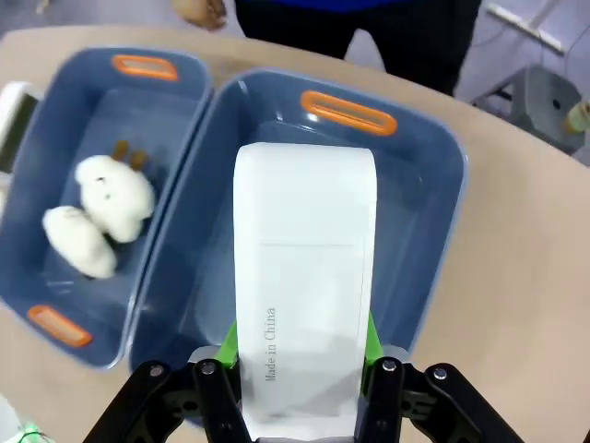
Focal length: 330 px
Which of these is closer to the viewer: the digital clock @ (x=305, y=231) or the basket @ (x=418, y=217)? the digital clock
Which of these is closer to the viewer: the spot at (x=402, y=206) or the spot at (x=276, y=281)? the spot at (x=276, y=281)
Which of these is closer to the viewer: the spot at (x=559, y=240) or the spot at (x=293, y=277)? the spot at (x=293, y=277)
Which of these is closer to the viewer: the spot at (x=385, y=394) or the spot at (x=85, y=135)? the spot at (x=385, y=394)
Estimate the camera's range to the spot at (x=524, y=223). ~29.8 centimeters
